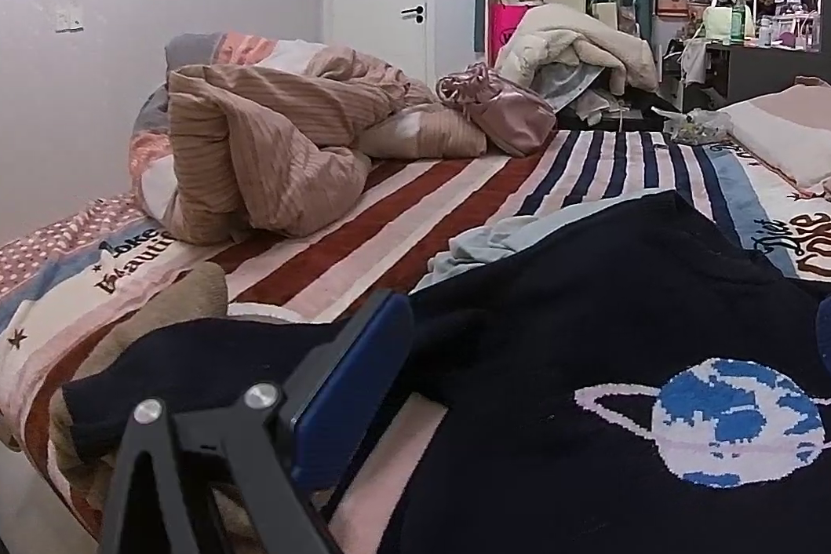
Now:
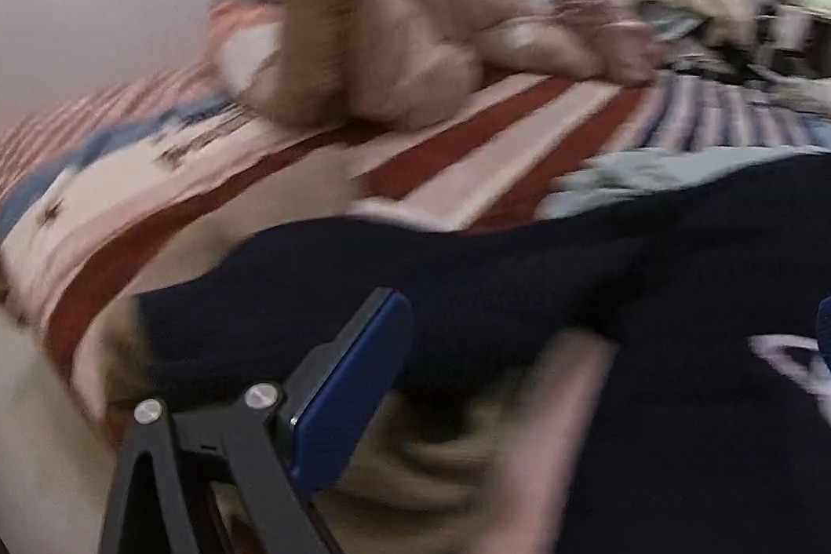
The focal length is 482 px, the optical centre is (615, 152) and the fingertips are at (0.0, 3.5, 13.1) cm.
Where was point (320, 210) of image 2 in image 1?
[192, 314]
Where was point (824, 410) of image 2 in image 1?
[662, 454]
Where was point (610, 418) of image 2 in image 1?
[433, 475]
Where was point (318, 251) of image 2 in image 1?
[195, 347]
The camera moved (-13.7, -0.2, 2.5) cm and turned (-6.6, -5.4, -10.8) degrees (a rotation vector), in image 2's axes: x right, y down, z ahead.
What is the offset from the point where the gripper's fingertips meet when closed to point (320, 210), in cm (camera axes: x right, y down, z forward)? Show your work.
Same point in image 1: (192, 314)
Lens distortion: too large to triangulate
Estimated depth ≈ 26.3 cm
Right of the camera ≈ -18.8 cm
Down from the camera ≈ 3.7 cm
Offset = (right, down, depth) - fingertips = (-18.8, 3.7, 26.3) - (0.0, 3.5, 13.1) = (-18.8, 0.2, 13.2) cm
If I closed now, would that point be between the fingertips? no
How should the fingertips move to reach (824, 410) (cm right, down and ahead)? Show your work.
Same point in image 1: (662, 454)
Lens distortion: too large to triangulate
Estimated depth ≈ 29.1 cm
Right of the camera ≈ 15.2 cm
Down from the camera ≈ 18.7 cm
Offset = (right, down, depth) - fingertips = (15.2, 18.7, 29.1) - (0.0, 3.5, 13.1) = (15.2, 15.2, 16.0) cm
If I closed now, would that point be between the fingertips? no
